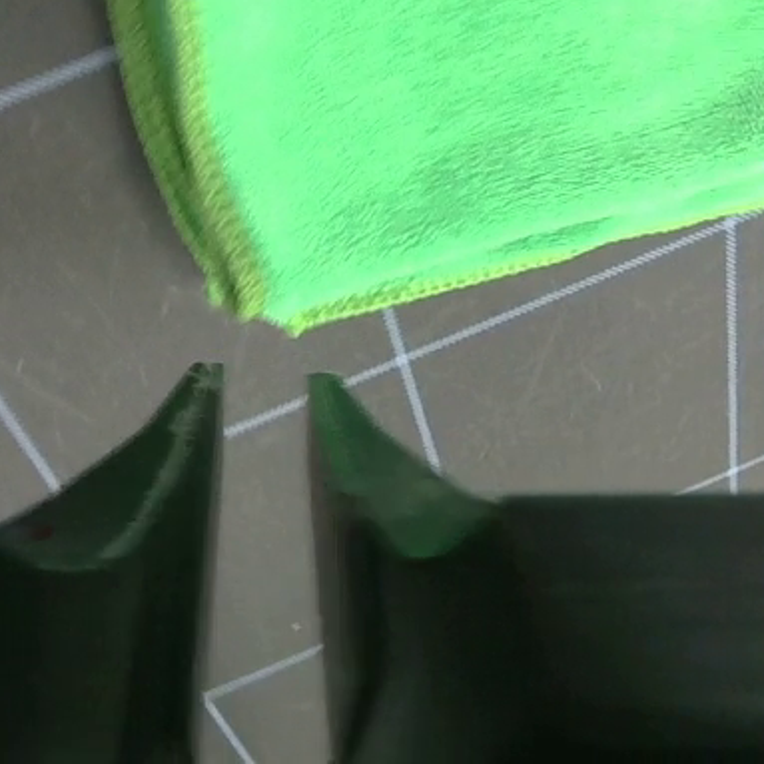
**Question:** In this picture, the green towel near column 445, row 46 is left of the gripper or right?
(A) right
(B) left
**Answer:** (A) right

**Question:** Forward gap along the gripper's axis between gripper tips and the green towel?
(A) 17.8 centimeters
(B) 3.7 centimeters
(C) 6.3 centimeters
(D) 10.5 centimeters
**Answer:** (C) 6.3 centimeters

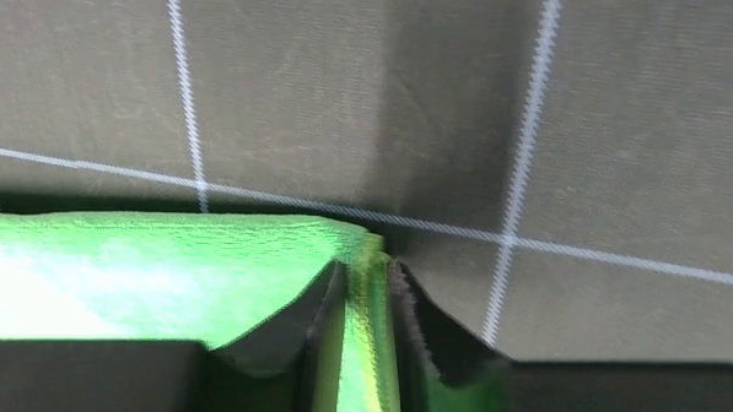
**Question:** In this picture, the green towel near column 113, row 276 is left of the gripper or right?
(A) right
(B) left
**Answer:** (B) left

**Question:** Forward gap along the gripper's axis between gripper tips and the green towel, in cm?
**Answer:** 1.7 centimeters.

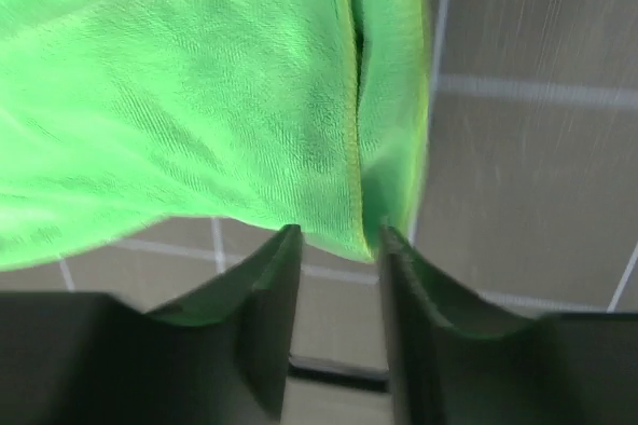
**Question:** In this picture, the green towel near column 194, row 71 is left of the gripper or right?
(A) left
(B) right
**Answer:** (A) left

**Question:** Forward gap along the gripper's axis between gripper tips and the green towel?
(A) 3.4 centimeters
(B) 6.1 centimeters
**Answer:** (B) 6.1 centimeters

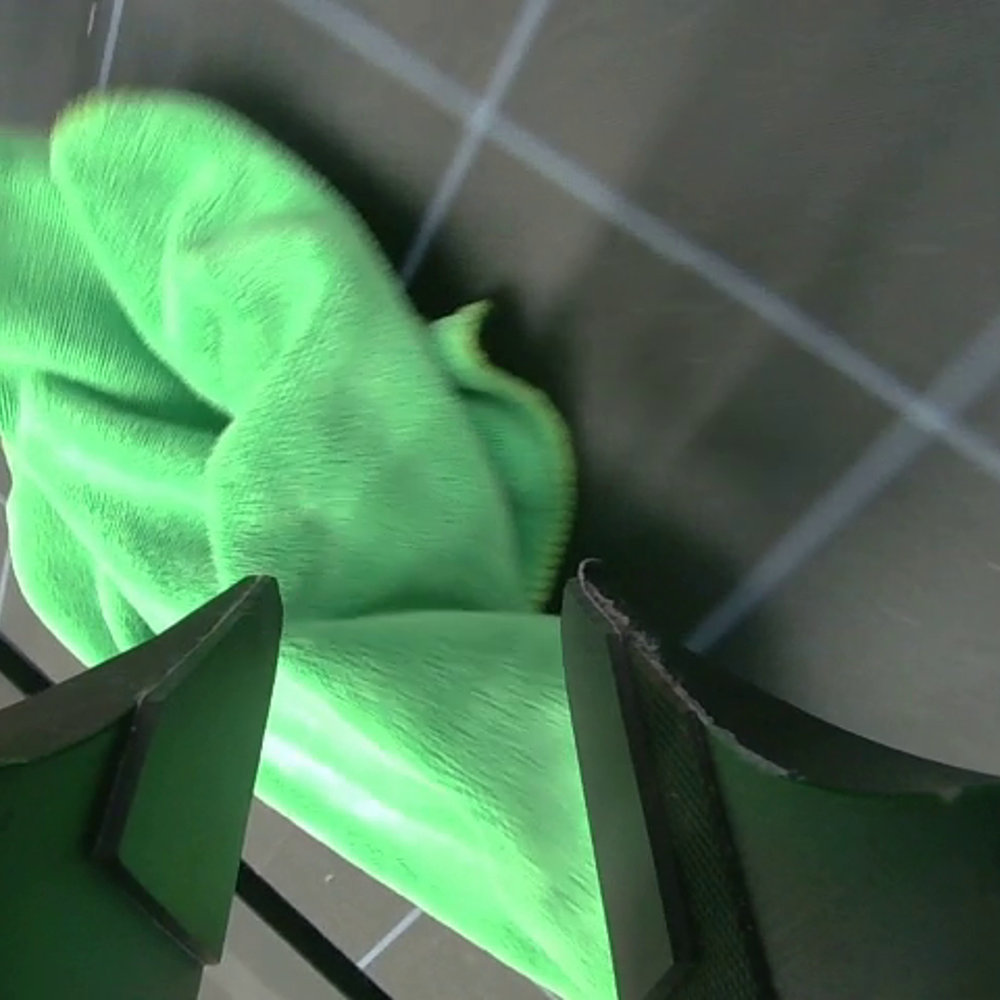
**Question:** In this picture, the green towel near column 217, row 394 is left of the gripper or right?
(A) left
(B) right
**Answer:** (A) left

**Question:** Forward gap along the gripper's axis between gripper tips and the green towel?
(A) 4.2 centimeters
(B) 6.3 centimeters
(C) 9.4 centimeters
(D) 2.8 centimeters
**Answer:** (B) 6.3 centimeters

